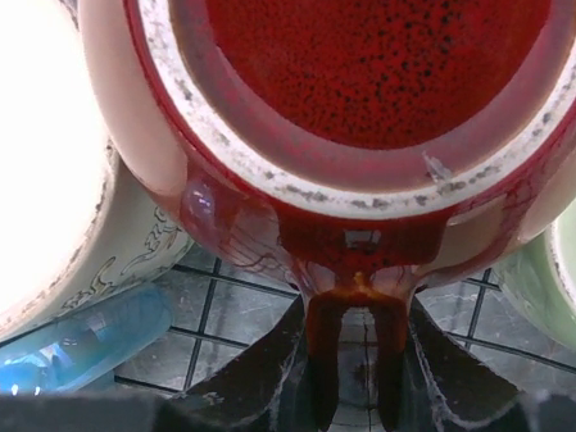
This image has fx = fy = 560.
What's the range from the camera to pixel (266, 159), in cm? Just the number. 7.6
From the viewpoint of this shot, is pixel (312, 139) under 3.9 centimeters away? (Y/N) N
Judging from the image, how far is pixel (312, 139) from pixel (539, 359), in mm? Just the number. 224
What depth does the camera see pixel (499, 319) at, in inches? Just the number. 10.0
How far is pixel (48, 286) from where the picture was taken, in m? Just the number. 0.132
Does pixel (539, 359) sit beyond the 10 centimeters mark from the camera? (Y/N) Y
